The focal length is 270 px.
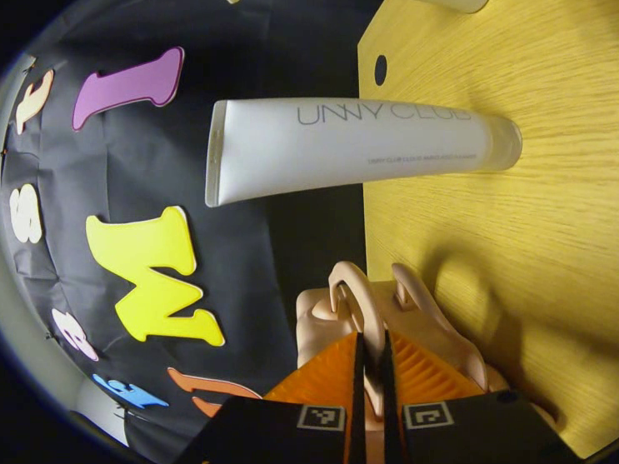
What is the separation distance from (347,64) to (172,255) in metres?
0.51

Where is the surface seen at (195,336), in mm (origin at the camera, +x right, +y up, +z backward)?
(-265, -255, -504)

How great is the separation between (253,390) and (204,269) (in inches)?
14.74

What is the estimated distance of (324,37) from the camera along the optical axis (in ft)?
1.24

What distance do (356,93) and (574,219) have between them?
1.450 feet

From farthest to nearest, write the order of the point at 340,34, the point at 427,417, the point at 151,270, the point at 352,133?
the point at 151,270
the point at 340,34
the point at 352,133
the point at 427,417

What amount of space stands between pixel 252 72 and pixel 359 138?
1.452 ft

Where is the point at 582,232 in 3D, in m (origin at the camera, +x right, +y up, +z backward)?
(0.111, -0.002, -0.065)

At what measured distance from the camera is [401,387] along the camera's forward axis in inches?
3.05

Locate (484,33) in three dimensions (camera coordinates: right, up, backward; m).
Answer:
(0.101, 0.149, -0.095)

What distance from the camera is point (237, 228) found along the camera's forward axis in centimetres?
45.0

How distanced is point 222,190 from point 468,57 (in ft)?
0.60

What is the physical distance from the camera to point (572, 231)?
7.1 centimetres

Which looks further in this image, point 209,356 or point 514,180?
point 209,356

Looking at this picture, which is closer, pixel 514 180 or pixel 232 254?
pixel 514 180

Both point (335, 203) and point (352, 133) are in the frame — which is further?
point (335, 203)

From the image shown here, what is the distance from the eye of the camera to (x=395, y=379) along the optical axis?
8.3cm

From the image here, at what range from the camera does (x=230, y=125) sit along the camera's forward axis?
9.0 cm

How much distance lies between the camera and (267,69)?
396 mm

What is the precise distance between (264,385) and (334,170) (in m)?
0.64

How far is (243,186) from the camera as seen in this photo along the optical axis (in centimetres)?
9.5

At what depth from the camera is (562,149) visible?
6.9 cm

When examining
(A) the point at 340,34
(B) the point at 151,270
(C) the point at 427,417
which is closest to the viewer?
(C) the point at 427,417
